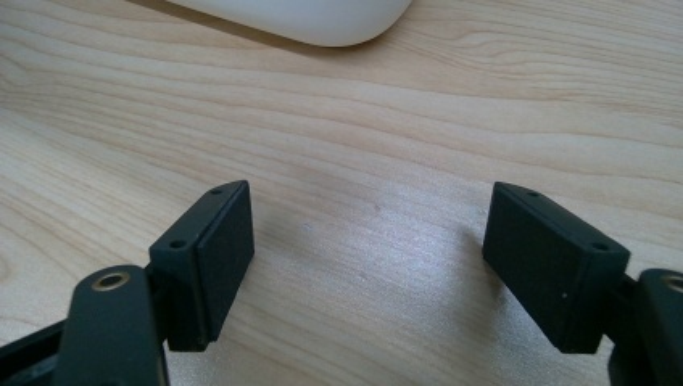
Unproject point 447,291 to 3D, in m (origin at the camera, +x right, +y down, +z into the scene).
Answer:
(0.030, 0.027, 0.097)

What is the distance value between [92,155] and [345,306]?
0.322 feet

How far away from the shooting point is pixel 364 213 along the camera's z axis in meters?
0.108

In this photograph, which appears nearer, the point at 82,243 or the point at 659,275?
the point at 659,275

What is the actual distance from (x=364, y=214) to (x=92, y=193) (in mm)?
87

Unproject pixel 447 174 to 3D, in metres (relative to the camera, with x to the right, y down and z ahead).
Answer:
(0.035, -0.006, 0.115)

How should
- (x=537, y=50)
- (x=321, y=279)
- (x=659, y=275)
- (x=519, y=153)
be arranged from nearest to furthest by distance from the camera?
(x=659, y=275) → (x=321, y=279) → (x=519, y=153) → (x=537, y=50)

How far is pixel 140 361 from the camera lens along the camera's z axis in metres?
0.044

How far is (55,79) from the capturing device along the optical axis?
0.437ft

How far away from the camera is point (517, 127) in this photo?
0.125 m

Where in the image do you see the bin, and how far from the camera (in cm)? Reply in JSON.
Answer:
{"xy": [314, 20], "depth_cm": 12.6}

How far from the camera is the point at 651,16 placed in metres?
0.155

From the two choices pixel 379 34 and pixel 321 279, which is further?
pixel 379 34

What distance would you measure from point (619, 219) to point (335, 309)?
0.092m

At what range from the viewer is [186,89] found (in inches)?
5.17

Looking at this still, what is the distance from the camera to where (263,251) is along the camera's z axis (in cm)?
10.2

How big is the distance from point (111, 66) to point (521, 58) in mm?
164

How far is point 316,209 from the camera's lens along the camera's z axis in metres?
0.109
